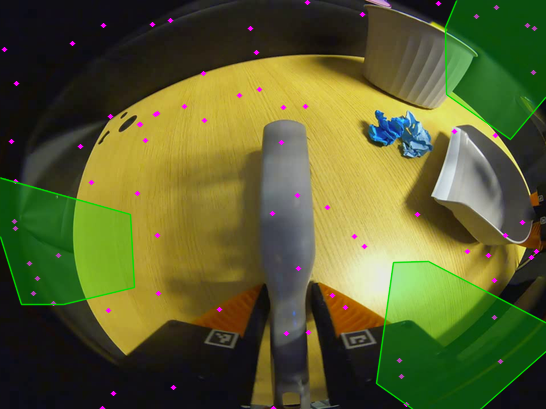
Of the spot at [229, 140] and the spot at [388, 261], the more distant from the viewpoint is the spot at [229, 140].
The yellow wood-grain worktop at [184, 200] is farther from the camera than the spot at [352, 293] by 4.6 cm.
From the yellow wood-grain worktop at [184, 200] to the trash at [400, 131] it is 25.2 cm.
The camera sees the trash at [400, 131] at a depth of 15.1 cm.
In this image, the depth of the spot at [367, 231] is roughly 14.8 cm.
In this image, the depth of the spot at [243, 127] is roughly 20.2 cm.
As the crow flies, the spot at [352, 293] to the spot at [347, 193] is 10.7 cm.
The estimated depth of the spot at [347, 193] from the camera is 16.2 cm.
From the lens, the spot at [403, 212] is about 15.0 cm away.
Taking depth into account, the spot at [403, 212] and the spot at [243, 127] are 21.1 cm apart.
